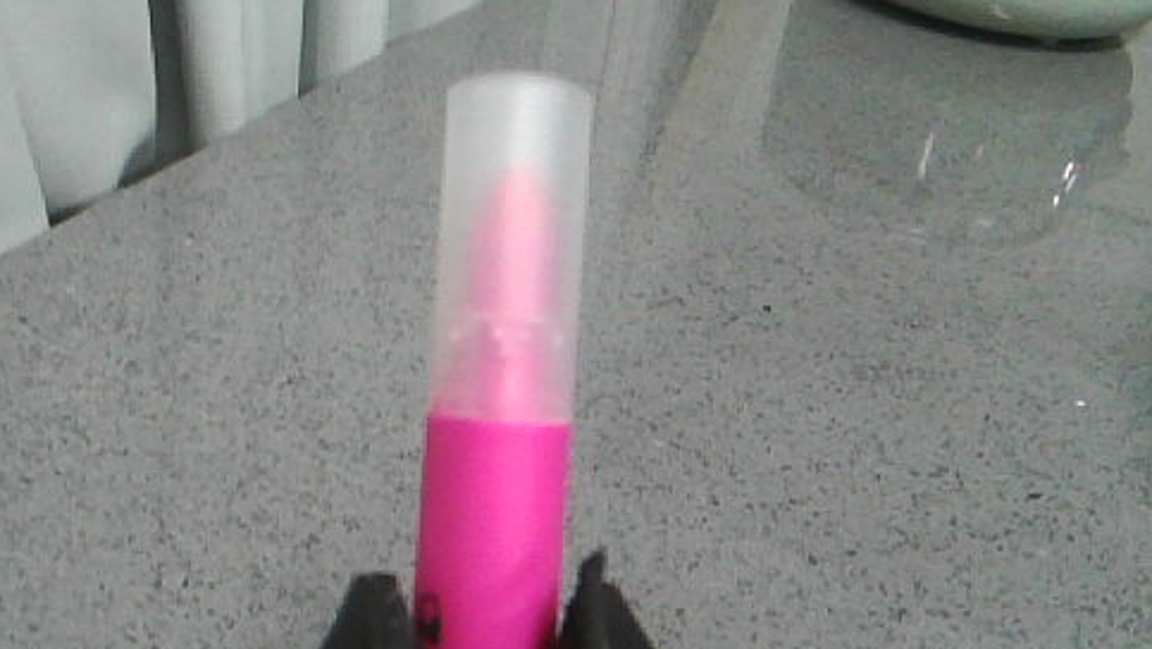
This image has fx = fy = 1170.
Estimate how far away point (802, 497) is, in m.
0.380
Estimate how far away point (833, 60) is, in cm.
73.0
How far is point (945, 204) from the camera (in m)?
0.583
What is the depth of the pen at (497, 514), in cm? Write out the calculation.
Physical size ≈ 1.3 cm
Edges: (421, 509), (563, 519)
Size in pixels = √((563 − 421)² + (519 − 509)²) = 142 px
Distance = focal length × physical size ÷ size in pixels = 1170 × 1.3 ÷ 142 = 10.7 cm
